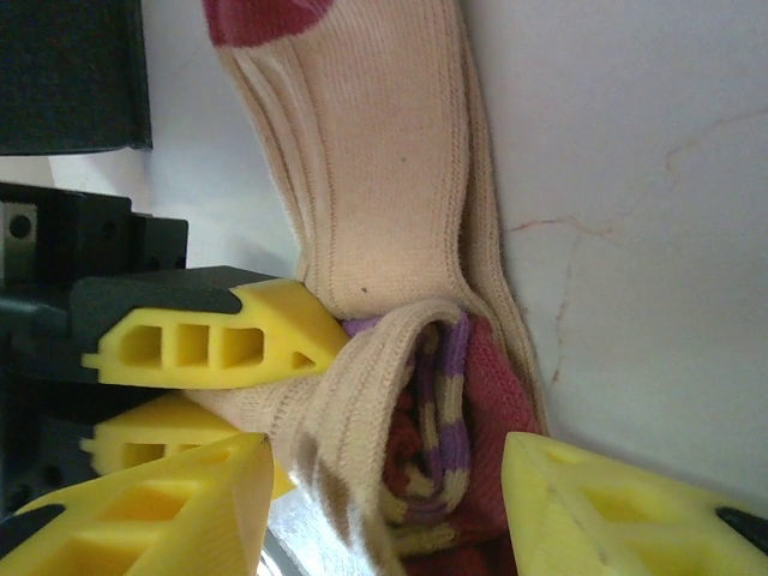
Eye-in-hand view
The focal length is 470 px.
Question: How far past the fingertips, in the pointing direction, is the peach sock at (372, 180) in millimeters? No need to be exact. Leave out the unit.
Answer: 48

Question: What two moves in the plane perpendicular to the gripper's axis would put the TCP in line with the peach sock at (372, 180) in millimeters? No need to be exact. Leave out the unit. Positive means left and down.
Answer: (+4, -43)

